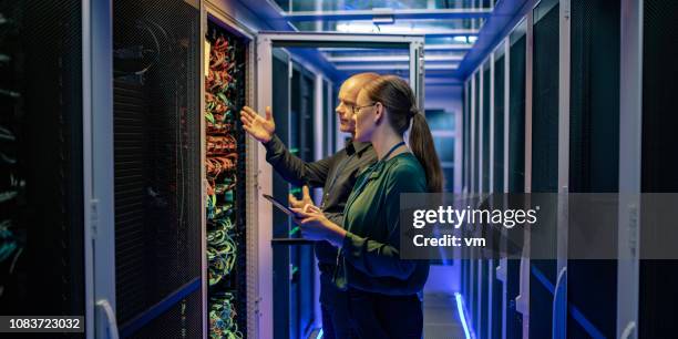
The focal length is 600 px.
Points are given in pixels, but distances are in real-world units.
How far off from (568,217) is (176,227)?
125 cm

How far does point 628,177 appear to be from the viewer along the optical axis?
126cm

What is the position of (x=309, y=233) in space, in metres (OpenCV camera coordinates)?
(-0.09, 0.19, 1.77)

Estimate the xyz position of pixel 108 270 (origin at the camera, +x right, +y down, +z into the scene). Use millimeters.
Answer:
(-530, 233, 1375)

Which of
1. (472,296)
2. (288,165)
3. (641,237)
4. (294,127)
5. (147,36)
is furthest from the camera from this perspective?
(472,296)

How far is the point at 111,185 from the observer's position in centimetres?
139

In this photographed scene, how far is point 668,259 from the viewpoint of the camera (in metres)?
1.24

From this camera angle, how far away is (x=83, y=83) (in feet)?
4.27

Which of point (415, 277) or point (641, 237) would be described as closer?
point (641, 237)

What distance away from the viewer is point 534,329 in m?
2.45

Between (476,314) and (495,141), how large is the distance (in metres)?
1.81

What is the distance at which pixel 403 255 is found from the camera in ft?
5.56

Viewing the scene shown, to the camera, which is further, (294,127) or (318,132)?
(318,132)

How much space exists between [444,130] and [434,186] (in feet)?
20.0

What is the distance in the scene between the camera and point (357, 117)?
188 centimetres

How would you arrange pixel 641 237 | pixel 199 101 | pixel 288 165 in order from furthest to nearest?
1. pixel 288 165
2. pixel 199 101
3. pixel 641 237

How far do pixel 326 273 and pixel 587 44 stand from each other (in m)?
1.23

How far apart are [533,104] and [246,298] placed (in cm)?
166

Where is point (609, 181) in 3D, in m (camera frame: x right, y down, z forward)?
(0.73, 0.03, 1.61)

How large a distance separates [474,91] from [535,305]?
3018 mm

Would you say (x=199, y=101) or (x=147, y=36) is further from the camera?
(x=199, y=101)

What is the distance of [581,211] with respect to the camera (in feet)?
5.94

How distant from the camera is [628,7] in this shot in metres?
1.27
